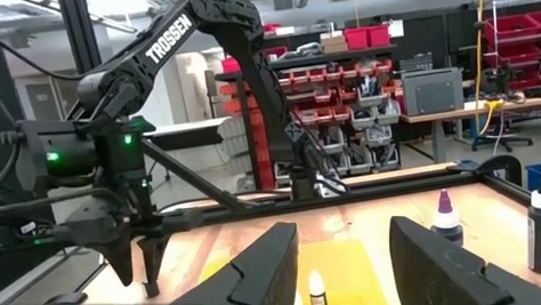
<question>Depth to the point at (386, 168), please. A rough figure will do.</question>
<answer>~2.3 metres.</answer>
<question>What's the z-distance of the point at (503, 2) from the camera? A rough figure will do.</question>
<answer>~4.3 metres.</answer>
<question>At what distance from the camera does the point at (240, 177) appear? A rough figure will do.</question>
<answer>~2.8 metres.</answer>
